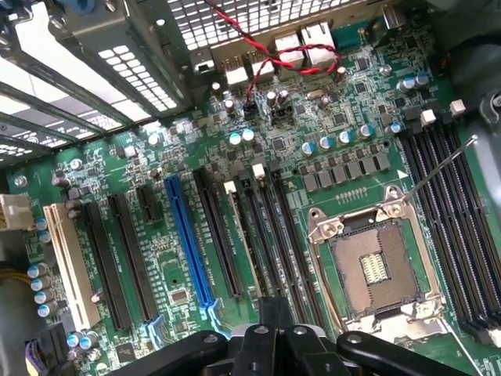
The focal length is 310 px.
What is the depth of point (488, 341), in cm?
19.3
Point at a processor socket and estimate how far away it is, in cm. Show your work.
Pixel: (376, 271)
Opposite edges: (319, 287), (430, 255)
Span in pixels = sqrt((430 - 319)^2 + (287 - 255)^2) = 116 px
True span ≈ 8.0 cm
Depth = focal length * true span / span in pixels = 310 * 8.0 / 116 = 21.4 cm
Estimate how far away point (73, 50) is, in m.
0.12
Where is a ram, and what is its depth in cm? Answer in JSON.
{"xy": [247, 250], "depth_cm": 21.0}
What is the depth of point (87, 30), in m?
0.11
